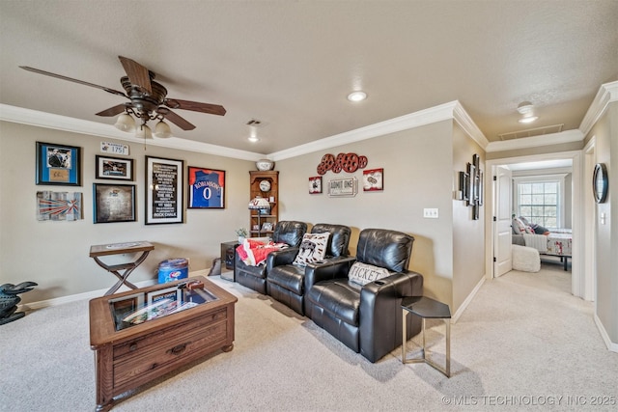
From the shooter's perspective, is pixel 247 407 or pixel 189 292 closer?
pixel 247 407

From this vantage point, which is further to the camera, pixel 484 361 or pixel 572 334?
pixel 572 334

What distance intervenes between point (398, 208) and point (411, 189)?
0.29 m

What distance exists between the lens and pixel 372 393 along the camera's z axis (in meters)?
1.65

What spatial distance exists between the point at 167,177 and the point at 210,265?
5.69 feet

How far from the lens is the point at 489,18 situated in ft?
4.56

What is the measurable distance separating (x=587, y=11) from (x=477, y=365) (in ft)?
8.08

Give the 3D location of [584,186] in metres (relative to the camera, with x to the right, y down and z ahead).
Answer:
(3.82, -0.27, 3.30)

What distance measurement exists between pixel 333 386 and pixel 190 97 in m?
2.87

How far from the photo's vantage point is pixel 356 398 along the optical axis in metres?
1.60

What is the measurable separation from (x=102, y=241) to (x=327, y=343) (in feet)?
11.1

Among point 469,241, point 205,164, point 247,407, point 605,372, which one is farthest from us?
point 205,164

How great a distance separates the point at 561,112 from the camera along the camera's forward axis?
275 cm

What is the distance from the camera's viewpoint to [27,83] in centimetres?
220

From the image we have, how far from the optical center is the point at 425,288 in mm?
2783

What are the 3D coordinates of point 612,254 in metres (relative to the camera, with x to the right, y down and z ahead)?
(2.73, 0.43, 2.14)

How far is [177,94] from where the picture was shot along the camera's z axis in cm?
236

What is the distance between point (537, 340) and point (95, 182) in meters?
5.49

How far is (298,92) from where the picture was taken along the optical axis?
232 cm

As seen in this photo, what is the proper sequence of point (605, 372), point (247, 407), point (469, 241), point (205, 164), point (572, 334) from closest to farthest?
1. point (247, 407)
2. point (605, 372)
3. point (572, 334)
4. point (469, 241)
5. point (205, 164)

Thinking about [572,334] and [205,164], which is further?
[205,164]

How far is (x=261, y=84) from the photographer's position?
2168 mm

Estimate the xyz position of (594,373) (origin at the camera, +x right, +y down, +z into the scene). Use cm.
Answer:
(221, 130, 184)
